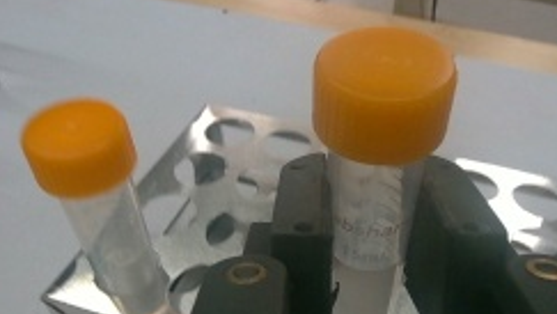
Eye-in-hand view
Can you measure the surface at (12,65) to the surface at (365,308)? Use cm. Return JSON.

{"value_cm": 37.0}

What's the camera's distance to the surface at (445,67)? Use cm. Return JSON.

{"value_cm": 6.4}

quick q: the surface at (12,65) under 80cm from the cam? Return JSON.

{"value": true}

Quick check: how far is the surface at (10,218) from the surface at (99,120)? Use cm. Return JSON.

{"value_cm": 18.9}

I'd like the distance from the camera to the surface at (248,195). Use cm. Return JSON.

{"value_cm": 16.8}

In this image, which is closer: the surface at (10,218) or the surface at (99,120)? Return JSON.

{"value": "surface at (99,120)"}

